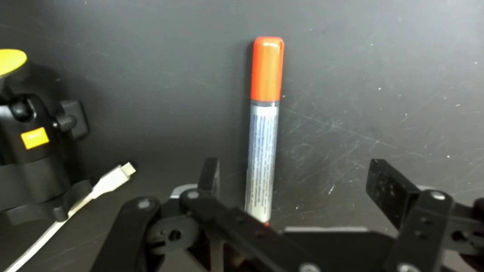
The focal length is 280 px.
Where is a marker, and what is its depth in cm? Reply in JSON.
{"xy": [267, 57], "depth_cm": 15.5}
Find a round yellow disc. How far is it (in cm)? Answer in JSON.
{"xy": [12, 56], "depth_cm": 13.2}
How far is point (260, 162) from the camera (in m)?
0.177
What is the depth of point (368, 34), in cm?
17.4
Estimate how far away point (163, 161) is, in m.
0.191
